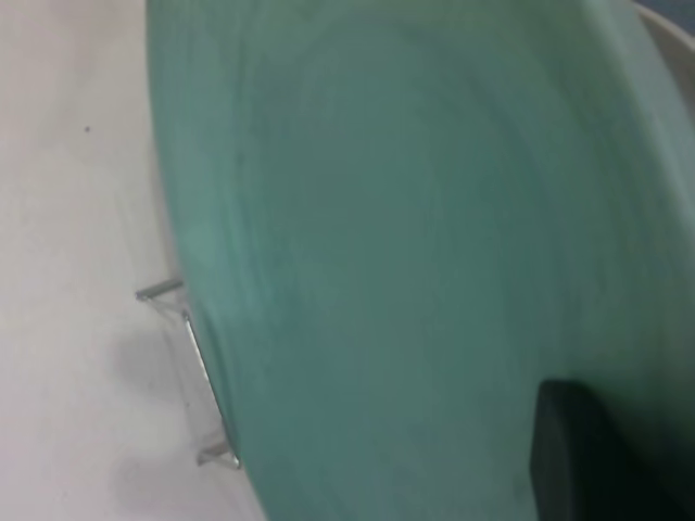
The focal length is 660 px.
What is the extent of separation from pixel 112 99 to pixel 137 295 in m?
0.098

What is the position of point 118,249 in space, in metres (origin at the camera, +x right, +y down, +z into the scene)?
(-0.108, -0.008, 0.323)

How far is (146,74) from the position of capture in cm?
33.5

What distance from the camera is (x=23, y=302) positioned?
30.6 cm

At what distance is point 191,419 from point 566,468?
25.7cm

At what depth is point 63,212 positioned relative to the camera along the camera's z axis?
31.6cm

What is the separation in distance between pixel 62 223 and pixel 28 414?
0.089 meters

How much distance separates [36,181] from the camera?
31.4 centimetres

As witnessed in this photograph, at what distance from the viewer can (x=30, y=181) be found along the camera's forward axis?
0.313 meters

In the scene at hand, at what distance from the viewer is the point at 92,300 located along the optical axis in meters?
0.317

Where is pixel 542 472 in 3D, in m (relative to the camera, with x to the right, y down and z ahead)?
(0.036, 0.037, 0.118)

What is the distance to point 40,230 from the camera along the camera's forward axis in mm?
312

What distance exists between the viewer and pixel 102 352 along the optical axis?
0.316 meters

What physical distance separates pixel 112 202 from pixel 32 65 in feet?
0.243

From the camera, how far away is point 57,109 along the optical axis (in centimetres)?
32.0

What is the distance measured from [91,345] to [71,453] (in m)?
0.050

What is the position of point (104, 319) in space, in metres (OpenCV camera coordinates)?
(-0.113, 0.026, 0.318)

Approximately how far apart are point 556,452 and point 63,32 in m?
0.311
